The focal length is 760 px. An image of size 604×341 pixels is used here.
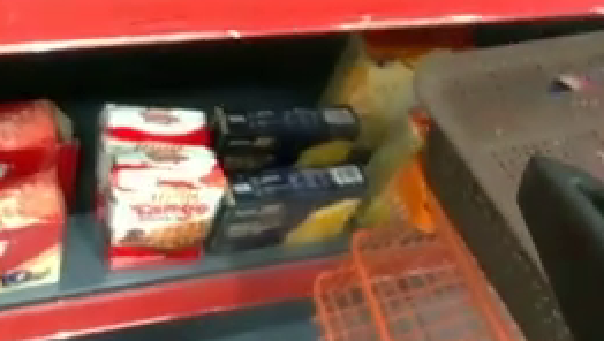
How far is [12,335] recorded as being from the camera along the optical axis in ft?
2.271

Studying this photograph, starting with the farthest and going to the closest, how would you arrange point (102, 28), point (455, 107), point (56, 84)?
point (56, 84), point (455, 107), point (102, 28)

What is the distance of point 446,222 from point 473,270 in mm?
40

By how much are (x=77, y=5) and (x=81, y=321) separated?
1.402 feet

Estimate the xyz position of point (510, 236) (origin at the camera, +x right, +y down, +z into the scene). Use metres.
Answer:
(0.129, 0.042, 0.501)

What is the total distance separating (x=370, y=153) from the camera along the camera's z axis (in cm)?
85.0

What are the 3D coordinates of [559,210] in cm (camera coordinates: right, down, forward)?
(3.7, 0.6, 11.9)

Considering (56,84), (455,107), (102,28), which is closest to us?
(102,28)

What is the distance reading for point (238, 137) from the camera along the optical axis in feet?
2.469

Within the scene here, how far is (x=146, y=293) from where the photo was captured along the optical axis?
73.4 centimetres

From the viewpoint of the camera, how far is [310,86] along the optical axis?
83.5 centimetres

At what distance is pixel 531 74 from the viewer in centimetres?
57.3

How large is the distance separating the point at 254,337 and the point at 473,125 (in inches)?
26.19

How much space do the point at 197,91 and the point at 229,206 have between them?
0.449 ft

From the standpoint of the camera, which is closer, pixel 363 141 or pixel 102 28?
pixel 102 28

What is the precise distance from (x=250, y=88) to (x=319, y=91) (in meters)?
0.082

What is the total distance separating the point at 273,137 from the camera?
771 millimetres

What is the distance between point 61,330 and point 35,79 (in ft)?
0.812

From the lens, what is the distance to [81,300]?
70.7 centimetres

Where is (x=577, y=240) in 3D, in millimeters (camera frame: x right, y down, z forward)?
(38, 10, 113)

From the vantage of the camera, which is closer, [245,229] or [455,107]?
[455,107]

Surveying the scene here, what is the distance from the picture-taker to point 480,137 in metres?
0.584
